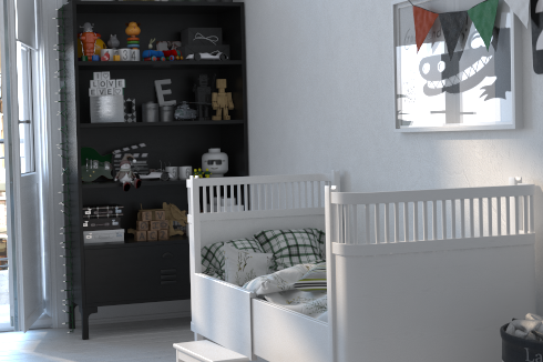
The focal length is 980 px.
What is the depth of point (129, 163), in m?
5.180
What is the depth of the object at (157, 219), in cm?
522.3
